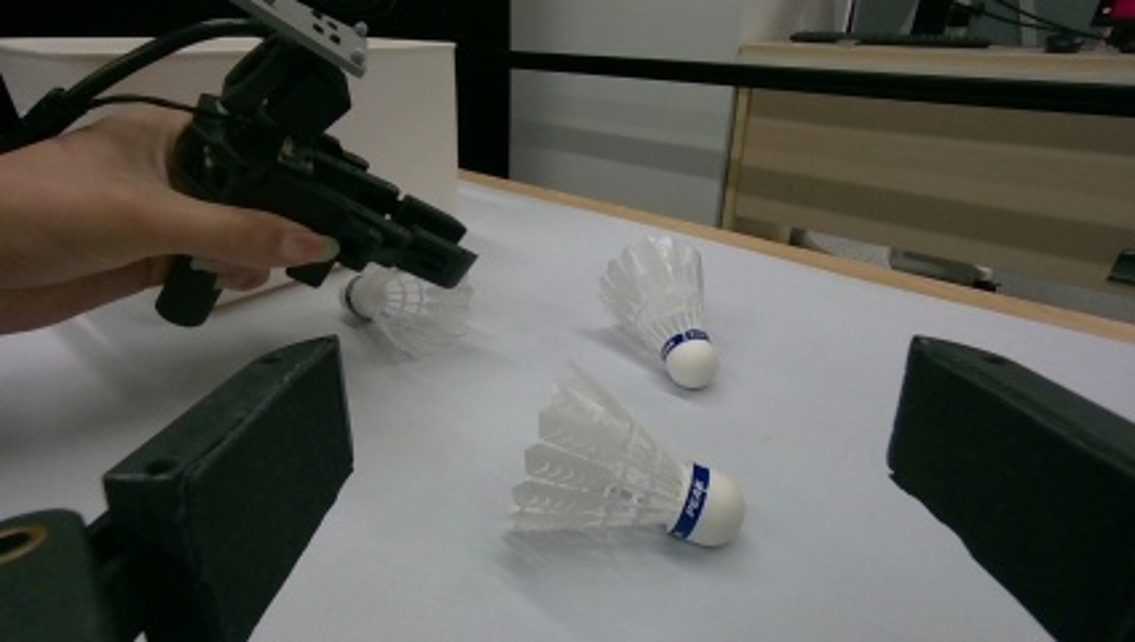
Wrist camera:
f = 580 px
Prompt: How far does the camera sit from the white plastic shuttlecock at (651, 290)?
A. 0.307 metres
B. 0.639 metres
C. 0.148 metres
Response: A

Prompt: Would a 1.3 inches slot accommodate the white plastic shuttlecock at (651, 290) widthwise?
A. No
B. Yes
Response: A

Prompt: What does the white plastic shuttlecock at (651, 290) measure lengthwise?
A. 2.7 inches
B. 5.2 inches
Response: A

